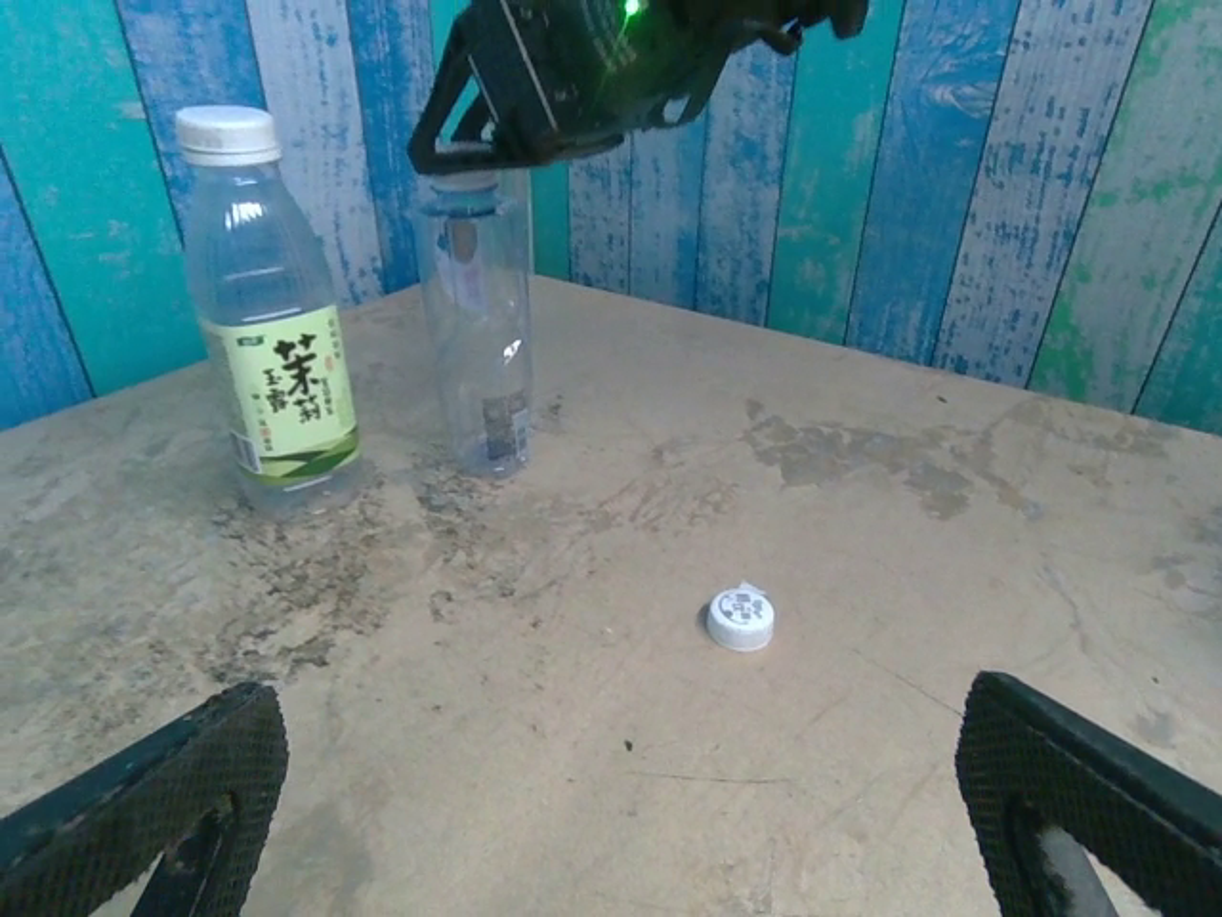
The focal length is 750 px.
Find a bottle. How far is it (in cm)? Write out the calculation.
Position in the image: (256, 268)
Opposite edges: (213, 105), (318, 508)
Size in the image = √((318 − 213)² + (508 − 105)²) = 416 px
Real size ≈ 20.1 cm
Depth = focal length × real size / size in the image = 750 × 20.1 / 416 = 36.2 cm
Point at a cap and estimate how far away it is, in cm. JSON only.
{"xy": [218, 134], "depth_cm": 31.1}
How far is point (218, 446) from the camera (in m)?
0.476
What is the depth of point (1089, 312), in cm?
59.0
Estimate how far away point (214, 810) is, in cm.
8.4
